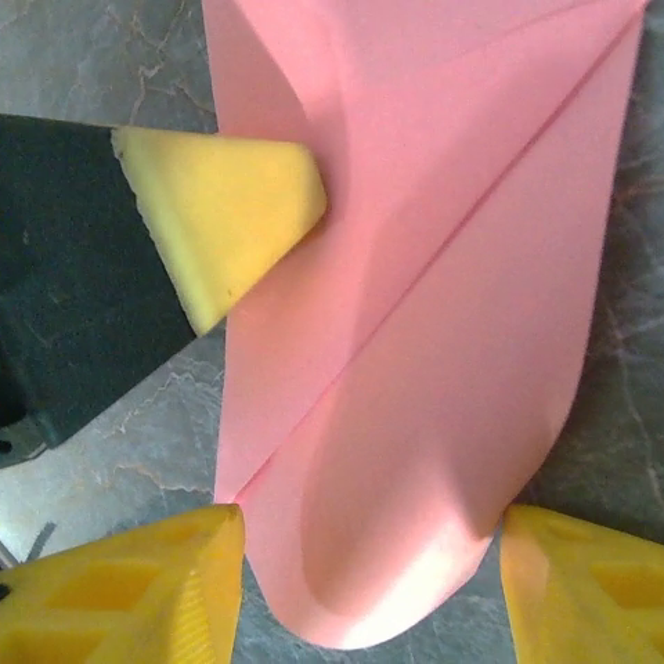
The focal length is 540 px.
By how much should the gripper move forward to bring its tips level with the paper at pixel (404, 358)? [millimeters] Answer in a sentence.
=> Moving straight along its axis, the tool tip reaches the level of the paper after 21 millimetres.
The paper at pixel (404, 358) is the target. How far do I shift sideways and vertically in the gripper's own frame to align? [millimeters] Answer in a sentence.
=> The alignment correction needed for the paper at pixel (404, 358) in the gripper's own frame is 6 millimetres to the right and 22 millimetres up.
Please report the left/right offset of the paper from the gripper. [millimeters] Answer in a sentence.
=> The TCP must translate sideways to align with the paper, by 6 millimetres to the right.
